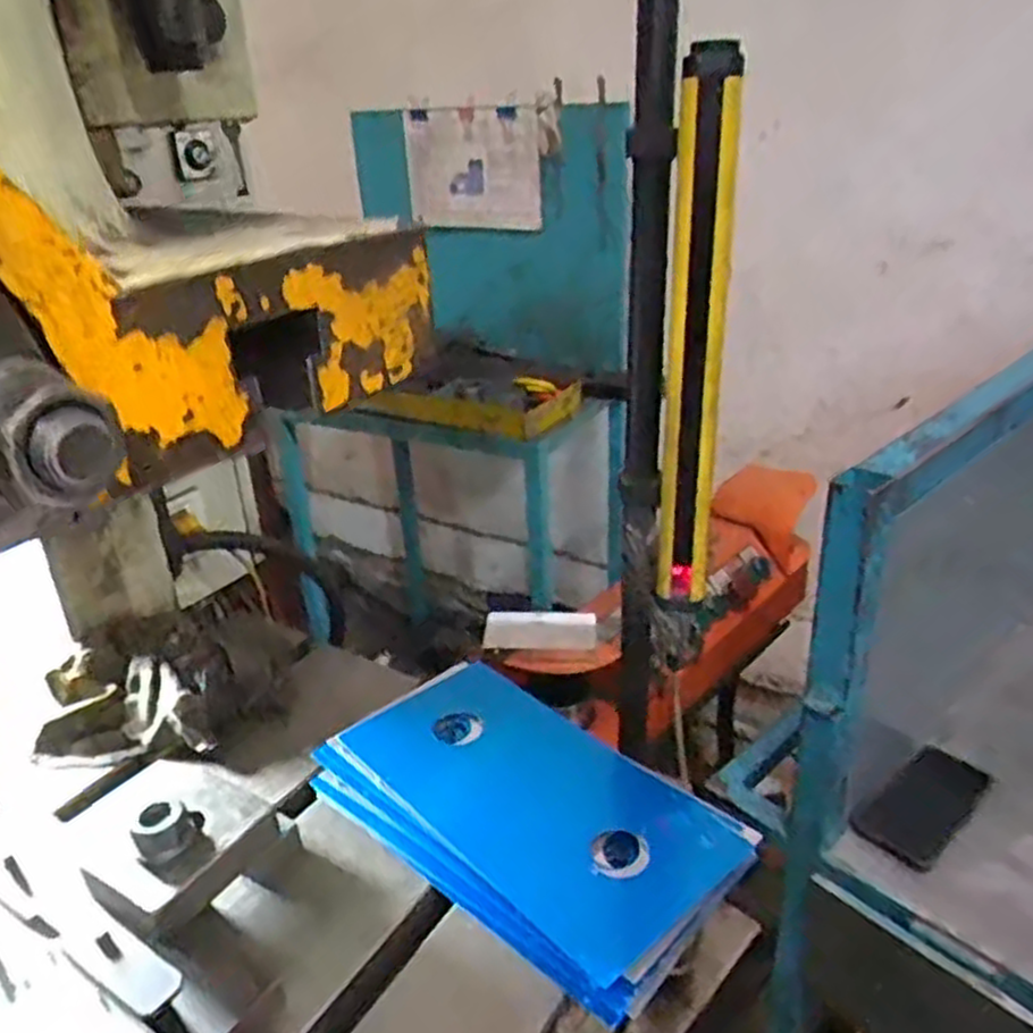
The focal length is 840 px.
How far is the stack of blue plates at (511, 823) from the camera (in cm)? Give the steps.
Endpoints: (334, 734), (663, 982)
Actual size: about 30.1 cm
Size in the image = sqrt((663 - 334)^2 + (982 - 734)^2) = 412 px
Depth = focal length * actual size / size in the image = 840 * 30.1 / 412 = 61.4 cm
